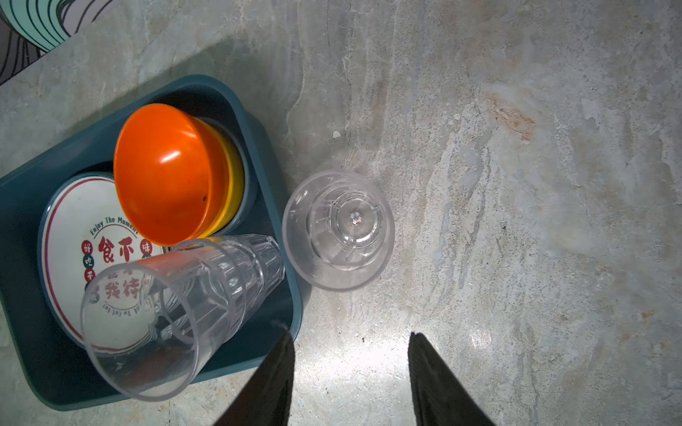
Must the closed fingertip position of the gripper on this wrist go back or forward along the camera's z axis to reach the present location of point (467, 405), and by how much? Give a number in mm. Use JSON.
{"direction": "back", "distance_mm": 28}

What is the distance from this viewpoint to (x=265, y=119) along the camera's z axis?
27.4 centimetres

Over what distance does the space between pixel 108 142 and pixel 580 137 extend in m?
0.463

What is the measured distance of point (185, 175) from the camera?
0.770 feet

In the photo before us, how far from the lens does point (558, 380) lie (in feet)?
0.757

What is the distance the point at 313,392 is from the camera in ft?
0.922

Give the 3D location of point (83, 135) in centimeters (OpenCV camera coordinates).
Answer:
(-26.0, -6.8, 23.3)

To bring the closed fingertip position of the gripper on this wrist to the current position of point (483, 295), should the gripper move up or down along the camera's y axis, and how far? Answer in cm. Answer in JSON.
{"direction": "down", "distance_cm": 3.0}

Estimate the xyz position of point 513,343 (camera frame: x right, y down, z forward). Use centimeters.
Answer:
(16.0, 12.4, 23.7)

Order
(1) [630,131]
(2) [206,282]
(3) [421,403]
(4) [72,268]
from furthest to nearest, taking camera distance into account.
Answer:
(4) [72,268] → (1) [630,131] → (2) [206,282] → (3) [421,403]

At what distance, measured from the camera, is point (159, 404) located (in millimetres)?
327

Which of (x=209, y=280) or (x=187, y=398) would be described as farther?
(x=187, y=398)

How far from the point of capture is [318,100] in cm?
26.1

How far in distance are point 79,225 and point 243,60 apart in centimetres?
27.9

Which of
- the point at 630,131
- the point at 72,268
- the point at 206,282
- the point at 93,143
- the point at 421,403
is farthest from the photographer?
the point at 72,268

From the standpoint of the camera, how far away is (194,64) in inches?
11.35

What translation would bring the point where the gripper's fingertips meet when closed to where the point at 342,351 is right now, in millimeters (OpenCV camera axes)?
(-8, 100, 177)

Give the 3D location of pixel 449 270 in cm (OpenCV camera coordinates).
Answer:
(10.0, 5.8, 24.5)

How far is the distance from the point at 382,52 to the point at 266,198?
18.1cm

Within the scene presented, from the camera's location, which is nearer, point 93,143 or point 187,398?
point 93,143

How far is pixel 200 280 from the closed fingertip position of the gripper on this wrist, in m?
0.119

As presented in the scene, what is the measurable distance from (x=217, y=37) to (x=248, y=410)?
1.145ft

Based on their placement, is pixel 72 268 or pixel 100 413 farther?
pixel 100 413

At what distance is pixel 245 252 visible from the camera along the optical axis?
212mm

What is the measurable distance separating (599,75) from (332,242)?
0.285 m

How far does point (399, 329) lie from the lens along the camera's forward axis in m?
0.258

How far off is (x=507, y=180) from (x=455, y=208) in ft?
0.171
